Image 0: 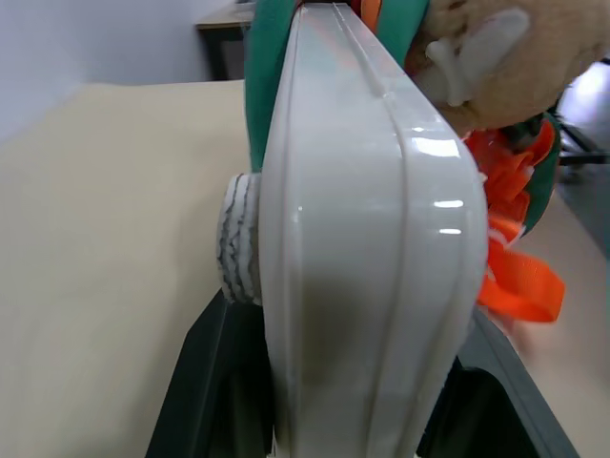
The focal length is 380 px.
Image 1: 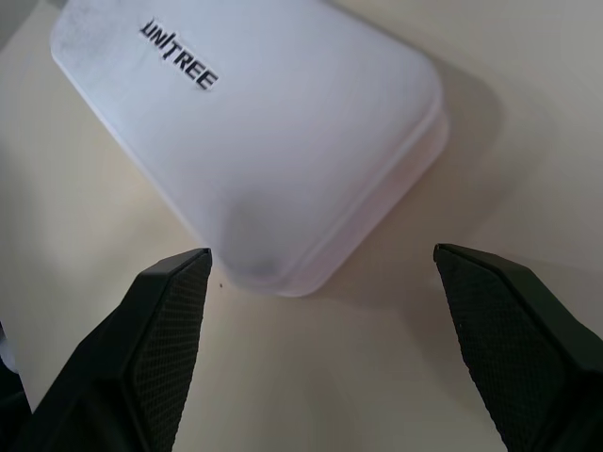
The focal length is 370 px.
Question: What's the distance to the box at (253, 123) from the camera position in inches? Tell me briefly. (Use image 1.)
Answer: 4.5in.

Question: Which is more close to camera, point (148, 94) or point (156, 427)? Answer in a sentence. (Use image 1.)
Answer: Point (156, 427) is closest.

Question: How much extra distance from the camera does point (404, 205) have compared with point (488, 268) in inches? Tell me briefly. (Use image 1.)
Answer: Around 1.5in deeper.

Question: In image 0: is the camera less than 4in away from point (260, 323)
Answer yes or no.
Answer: yes

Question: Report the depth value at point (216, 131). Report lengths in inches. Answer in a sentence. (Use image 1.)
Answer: I'd say 4.8in.

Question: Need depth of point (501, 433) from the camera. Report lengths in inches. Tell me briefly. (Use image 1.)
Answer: Around 2.7in.

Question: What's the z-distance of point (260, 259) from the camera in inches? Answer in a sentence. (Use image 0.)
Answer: I'd say 2.3in.

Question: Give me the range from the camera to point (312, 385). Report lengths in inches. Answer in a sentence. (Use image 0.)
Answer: It's about 2.2in away.

